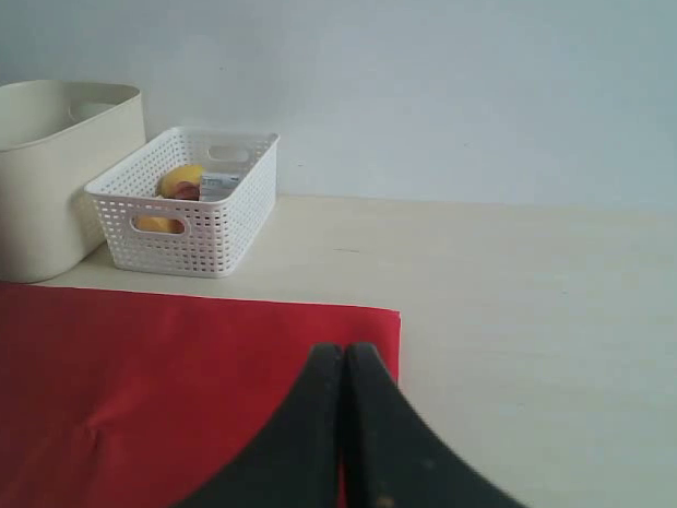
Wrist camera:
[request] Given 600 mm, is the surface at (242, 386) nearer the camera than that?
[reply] yes
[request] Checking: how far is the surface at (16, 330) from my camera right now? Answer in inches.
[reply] Its depth is about 18.2 in.
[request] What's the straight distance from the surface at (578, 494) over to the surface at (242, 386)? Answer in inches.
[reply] Estimated: 9.3 in.
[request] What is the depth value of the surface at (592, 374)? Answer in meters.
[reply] 0.436 m from the camera.
